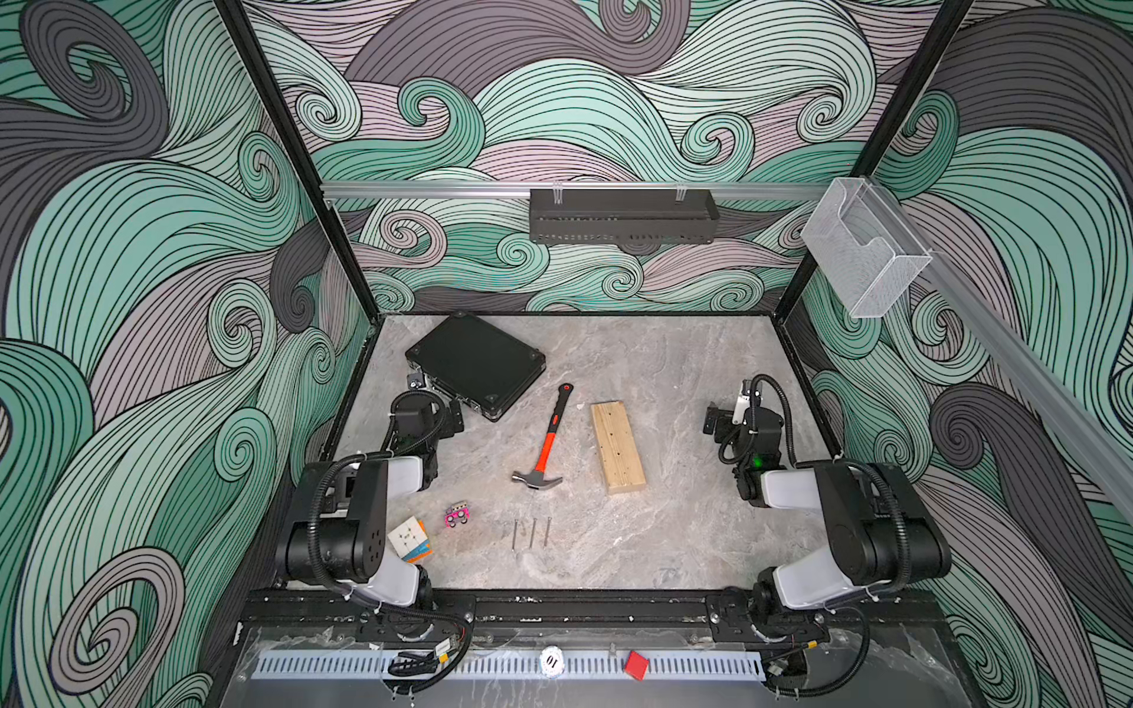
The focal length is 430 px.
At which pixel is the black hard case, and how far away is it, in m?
(465, 355), 1.059 m
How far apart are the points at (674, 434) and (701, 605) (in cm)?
34.2
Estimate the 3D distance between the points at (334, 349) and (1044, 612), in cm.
138.0
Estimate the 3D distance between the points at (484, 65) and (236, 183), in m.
0.491
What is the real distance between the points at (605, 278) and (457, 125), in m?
0.530
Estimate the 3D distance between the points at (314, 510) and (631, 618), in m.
0.590
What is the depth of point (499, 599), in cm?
78.2
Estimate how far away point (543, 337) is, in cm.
119.2
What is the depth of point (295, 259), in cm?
92.3
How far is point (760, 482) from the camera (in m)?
0.690
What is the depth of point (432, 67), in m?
0.802
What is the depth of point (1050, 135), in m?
0.592
